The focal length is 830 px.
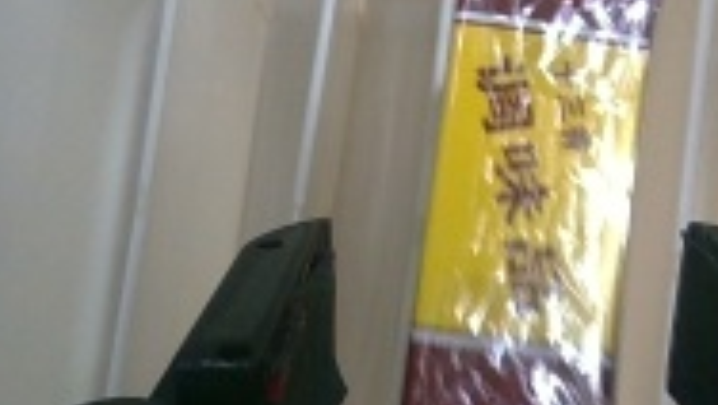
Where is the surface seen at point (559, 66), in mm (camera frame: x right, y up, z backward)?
(37, 25, -152)

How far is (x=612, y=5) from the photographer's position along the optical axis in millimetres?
153

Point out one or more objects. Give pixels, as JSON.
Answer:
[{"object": "yellow-and-maroon box", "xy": [540, 196]}]

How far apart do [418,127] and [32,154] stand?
91 mm

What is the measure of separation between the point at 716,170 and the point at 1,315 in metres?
0.169

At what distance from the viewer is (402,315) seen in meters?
0.207

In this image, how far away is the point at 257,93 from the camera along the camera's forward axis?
0.726 ft

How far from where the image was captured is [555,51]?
15.2 centimetres

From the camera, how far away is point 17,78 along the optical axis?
0.172 m

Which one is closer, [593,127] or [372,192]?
[593,127]

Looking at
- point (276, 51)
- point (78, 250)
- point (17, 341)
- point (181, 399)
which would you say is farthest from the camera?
point (276, 51)

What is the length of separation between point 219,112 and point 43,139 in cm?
3.8

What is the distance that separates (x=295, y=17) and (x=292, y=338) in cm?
15.0

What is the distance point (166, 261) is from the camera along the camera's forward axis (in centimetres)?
17.5

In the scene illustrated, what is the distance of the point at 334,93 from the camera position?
0.214 m

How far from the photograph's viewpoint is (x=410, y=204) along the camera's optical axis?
214 mm

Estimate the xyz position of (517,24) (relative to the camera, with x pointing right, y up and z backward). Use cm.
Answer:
(2.9, 3.3, -15.4)

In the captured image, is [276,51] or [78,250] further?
[276,51]
